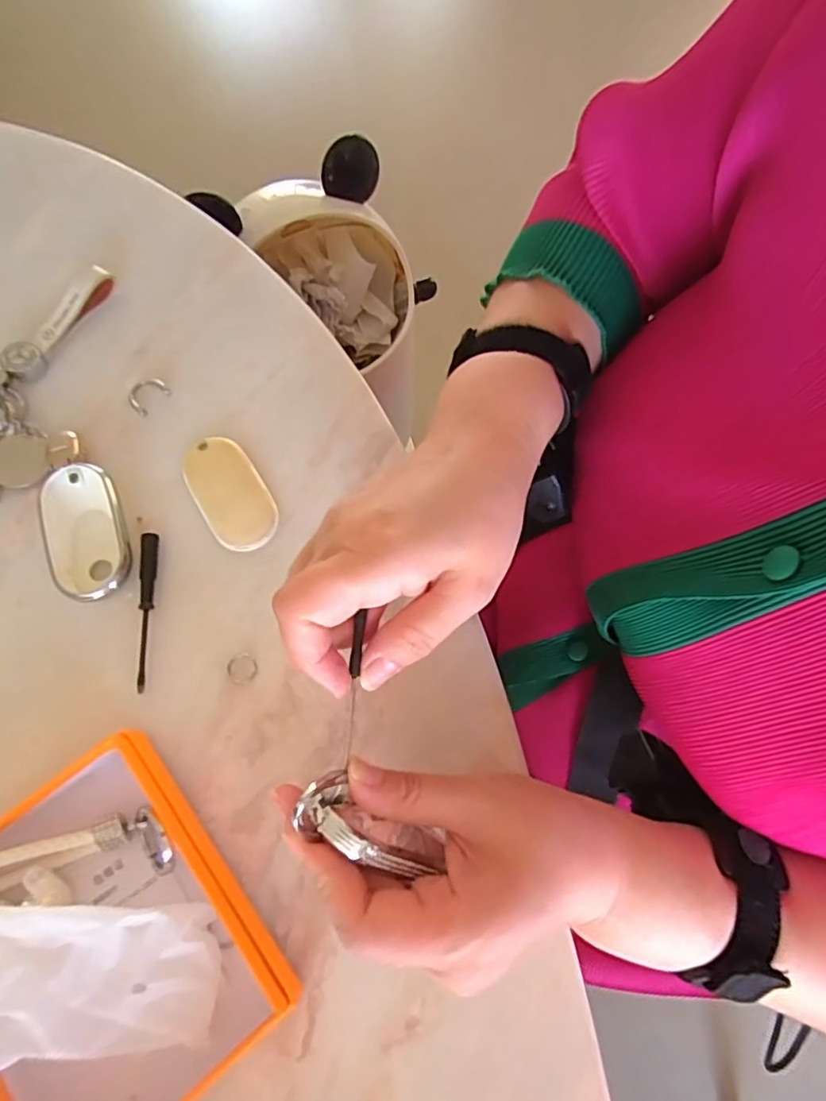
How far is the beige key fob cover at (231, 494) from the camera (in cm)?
34.1
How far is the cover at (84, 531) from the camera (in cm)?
32.7
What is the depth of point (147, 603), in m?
0.313
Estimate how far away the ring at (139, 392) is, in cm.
36.7
